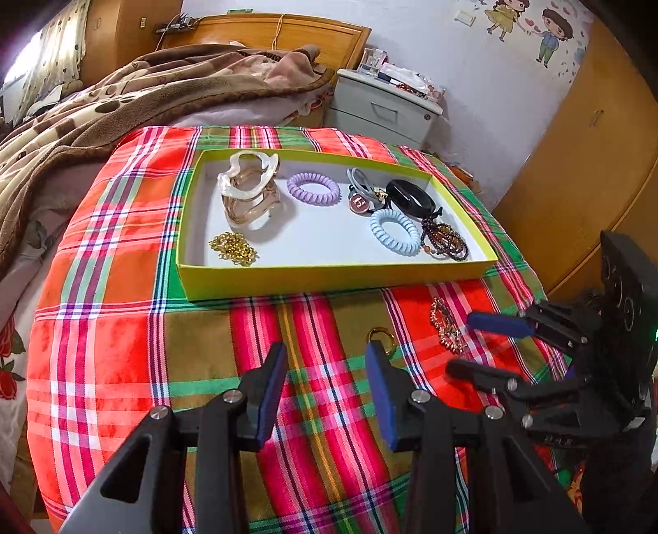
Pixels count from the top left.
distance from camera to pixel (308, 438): 4.7 inches
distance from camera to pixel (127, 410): 3.6 inches
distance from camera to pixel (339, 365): 5.9 inches
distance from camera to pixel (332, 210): 9.1 inches
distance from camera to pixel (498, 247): 11.9 inches
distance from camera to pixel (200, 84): 15.4 inches
